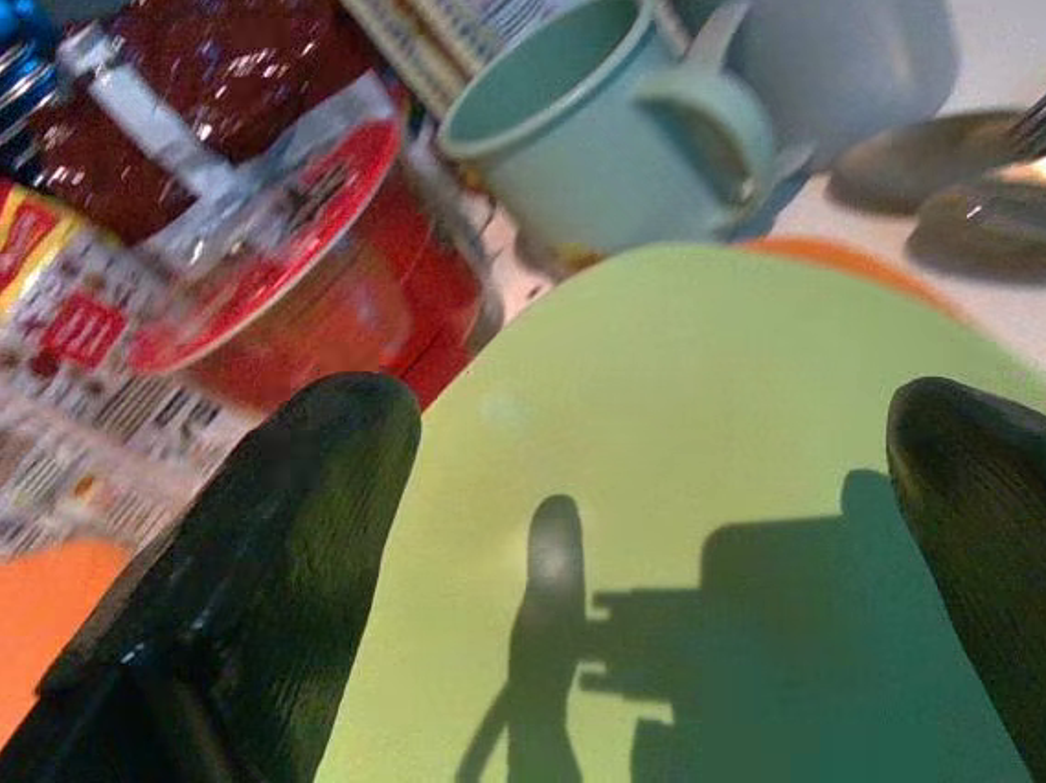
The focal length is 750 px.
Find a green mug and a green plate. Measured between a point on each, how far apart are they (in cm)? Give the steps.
Green mug: pixel (614, 144), depth: about 22.6 cm
Green plate: pixel (655, 572), depth: about 17.4 cm
Offset across the image: about 11.3 cm
Depth offset = 22.6 - 17.4 = 5.2 cm
Distance = sqrt(offset across the image^2 + depth offset^2) = sqrt(11.3^2 + 5.2^2) = 12.4 cm
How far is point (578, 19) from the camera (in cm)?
27.1
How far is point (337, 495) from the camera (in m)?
0.074
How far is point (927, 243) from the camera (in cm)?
20.7
